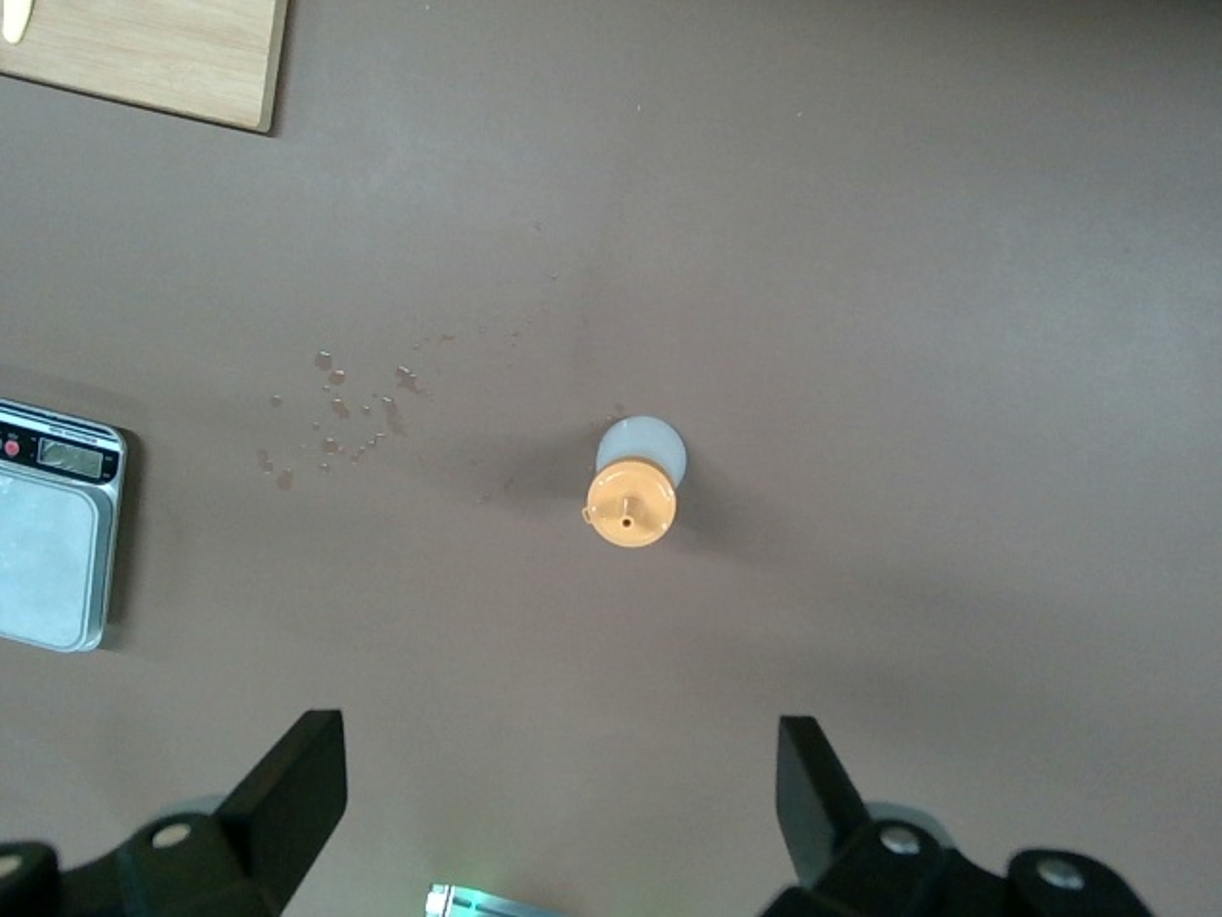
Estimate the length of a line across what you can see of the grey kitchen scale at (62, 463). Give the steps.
Real size ~ 20.0 cm
Edge pixels: (63, 415), (63, 650)
Size in the image = 650 - 415 = 235 px
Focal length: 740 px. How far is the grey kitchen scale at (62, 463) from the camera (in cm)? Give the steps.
Depth = focal length * real size / size in the image = 740 * 20.0 / 235 = 63.0 cm
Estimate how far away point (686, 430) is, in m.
0.589
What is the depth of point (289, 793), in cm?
12.4
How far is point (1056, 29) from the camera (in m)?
0.521
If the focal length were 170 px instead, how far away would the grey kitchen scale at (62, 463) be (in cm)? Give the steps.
Depth = focal length * real size / size in the image = 170 * 20.0 / 235 = 14.5 cm
